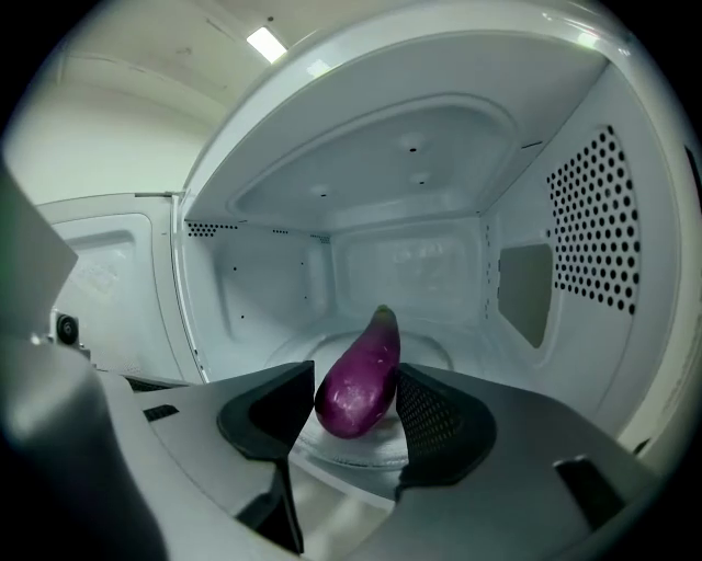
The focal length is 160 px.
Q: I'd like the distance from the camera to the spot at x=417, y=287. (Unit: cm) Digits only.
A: 28.1
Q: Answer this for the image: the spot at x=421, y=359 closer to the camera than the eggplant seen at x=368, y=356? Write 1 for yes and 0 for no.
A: 0
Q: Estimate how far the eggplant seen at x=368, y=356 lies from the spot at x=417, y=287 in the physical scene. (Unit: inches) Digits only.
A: 8.4
